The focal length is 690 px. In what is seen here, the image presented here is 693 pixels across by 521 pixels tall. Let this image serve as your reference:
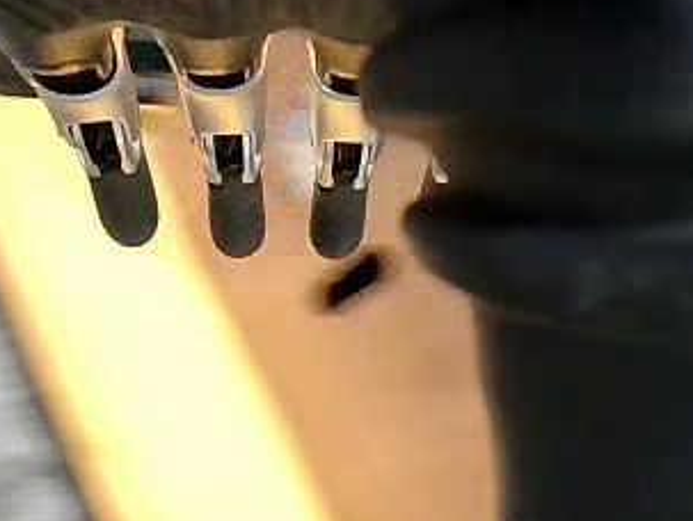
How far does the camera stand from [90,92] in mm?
122

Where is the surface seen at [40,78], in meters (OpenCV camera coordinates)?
(-0.052, -0.030, 0.118)

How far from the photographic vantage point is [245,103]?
146mm

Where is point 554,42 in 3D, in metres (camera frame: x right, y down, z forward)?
(0.014, -0.015, 0.052)

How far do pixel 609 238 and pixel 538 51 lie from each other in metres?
0.01

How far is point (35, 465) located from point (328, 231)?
1.741 ft

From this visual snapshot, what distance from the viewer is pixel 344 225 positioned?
0.613ft

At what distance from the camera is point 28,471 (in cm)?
59.3

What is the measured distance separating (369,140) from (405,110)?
8.5cm

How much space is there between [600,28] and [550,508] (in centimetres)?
3.8

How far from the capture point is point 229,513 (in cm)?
48.3

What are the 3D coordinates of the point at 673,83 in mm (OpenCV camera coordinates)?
(21, -11, 47)

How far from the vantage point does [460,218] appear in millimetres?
63

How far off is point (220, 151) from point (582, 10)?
12.3 cm

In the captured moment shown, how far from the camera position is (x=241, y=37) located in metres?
0.11

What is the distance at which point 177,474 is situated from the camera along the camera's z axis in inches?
18.72

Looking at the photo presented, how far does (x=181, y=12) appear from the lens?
0.303 ft
